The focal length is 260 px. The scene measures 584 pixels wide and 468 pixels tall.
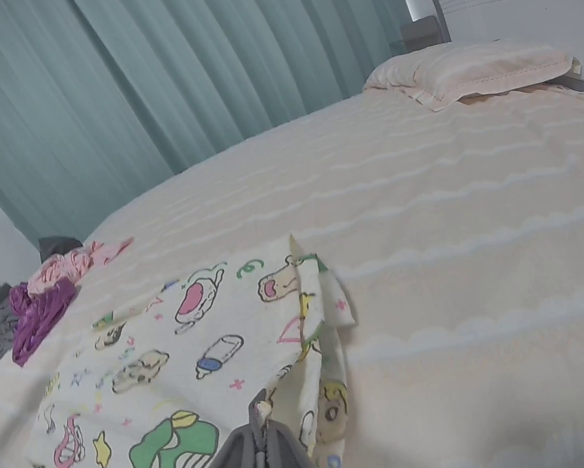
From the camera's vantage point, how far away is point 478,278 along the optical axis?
0.159m

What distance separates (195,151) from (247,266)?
1.507 metres

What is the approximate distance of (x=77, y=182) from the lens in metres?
1.534

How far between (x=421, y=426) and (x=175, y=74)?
166.7cm

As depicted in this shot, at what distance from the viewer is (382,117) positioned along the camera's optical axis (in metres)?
0.582

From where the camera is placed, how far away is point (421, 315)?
153 millimetres

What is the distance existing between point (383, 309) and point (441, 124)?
0.402 m

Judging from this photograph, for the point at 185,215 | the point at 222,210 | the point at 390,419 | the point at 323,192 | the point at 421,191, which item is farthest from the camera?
the point at 185,215

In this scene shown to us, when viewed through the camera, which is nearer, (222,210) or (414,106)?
(222,210)

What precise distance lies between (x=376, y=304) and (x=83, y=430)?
22.1cm

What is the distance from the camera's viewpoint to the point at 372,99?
2.770 ft

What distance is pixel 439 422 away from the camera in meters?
0.096

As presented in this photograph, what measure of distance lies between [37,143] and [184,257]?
6.736 feet

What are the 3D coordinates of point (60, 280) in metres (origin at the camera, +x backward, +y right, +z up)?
(-0.476, -0.561, -0.085)

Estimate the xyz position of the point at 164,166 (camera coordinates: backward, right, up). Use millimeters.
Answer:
(-1529, -786, 454)

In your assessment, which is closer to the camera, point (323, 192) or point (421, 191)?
point (421, 191)

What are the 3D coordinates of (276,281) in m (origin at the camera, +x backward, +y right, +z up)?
(-0.167, -0.010, -0.030)

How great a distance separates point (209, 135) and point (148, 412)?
1555mm

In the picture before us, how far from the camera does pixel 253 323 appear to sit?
146mm

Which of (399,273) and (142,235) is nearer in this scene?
(399,273)

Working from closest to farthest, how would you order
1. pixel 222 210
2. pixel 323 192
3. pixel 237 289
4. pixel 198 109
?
pixel 237 289 → pixel 323 192 → pixel 222 210 → pixel 198 109

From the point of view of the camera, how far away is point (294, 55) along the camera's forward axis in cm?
126.9

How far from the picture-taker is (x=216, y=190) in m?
0.603
